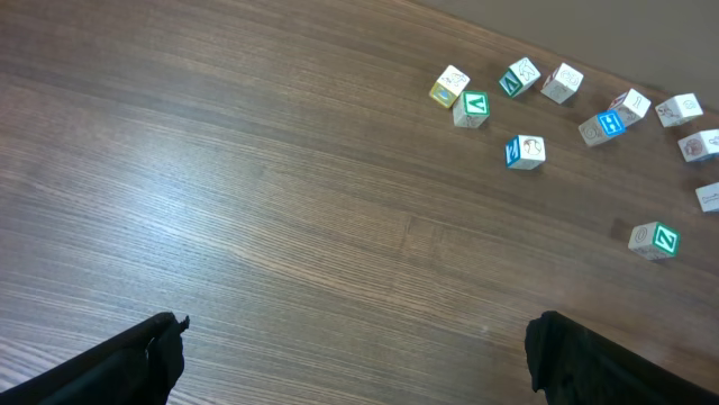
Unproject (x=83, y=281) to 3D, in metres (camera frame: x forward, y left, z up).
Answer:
(0.333, 0.255, -0.071)

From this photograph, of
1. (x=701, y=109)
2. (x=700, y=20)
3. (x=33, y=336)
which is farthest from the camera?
(x=701, y=109)

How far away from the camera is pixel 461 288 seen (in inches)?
15.06

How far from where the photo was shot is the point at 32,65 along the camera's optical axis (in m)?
0.386

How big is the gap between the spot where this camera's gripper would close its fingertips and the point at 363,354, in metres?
0.278

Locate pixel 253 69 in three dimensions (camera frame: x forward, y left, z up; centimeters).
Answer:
(42.2, 12.4, 15.7)

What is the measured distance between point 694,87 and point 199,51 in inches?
25.11

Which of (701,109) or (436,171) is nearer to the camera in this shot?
(436,171)

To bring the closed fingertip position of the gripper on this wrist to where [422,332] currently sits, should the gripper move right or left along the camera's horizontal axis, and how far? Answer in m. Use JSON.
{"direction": "right", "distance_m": 0.064}

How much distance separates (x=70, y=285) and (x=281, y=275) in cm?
19.0

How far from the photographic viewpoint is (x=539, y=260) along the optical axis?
404 mm

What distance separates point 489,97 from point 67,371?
480 mm

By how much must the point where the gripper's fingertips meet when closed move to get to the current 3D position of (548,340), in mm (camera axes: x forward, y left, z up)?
(-4, -48, 0)

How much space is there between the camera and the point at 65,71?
0.389 meters

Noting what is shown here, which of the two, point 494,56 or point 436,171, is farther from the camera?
point 494,56

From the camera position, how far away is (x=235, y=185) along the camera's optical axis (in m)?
0.380

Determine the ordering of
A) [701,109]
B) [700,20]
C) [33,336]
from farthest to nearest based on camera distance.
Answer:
[701,109]
[700,20]
[33,336]

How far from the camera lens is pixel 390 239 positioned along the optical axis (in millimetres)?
387

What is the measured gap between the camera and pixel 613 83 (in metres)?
0.496

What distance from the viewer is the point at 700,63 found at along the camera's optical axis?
45.1cm

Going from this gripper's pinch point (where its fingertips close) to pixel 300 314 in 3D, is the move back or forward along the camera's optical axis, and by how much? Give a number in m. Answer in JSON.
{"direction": "forward", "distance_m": 0.257}

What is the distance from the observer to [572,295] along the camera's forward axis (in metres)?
0.398

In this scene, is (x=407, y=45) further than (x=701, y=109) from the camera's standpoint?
No

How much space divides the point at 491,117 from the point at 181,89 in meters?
0.365

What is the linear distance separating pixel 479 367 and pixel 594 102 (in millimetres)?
375

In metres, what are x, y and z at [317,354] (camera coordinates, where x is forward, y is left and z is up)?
(0.344, 0.040, -0.142)

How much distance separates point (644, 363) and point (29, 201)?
1.521 feet
